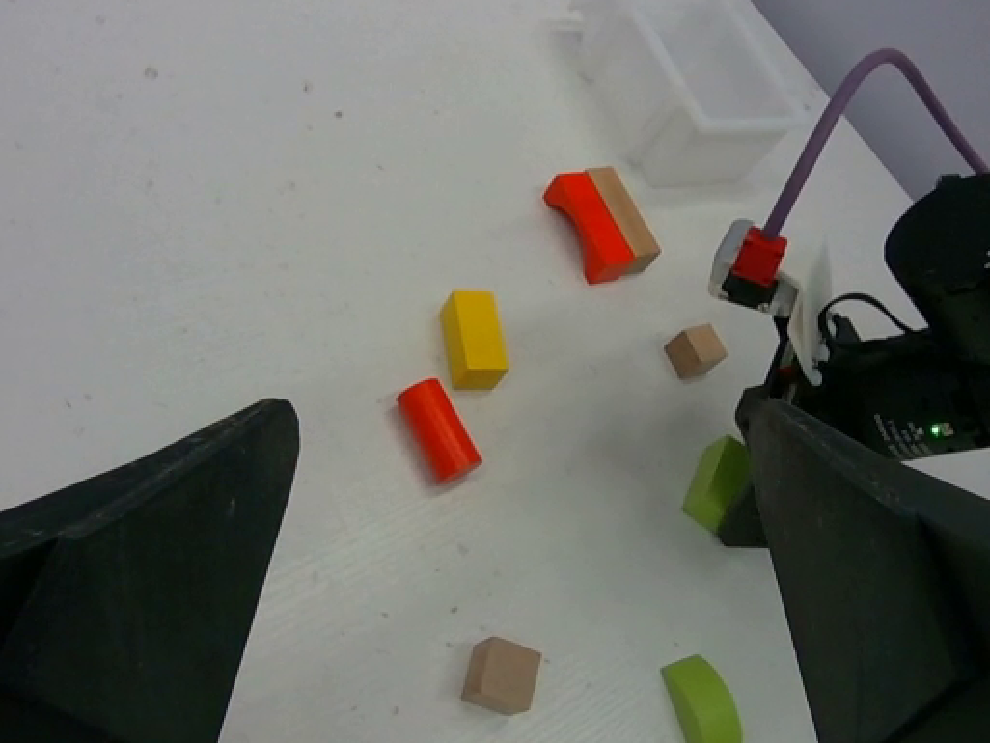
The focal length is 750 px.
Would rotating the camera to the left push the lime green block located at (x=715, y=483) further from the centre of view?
yes
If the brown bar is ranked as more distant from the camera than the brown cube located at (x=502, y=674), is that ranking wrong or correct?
correct
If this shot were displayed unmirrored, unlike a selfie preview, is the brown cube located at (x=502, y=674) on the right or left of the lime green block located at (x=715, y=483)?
left
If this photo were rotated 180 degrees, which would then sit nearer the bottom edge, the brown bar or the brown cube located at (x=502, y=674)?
the brown bar
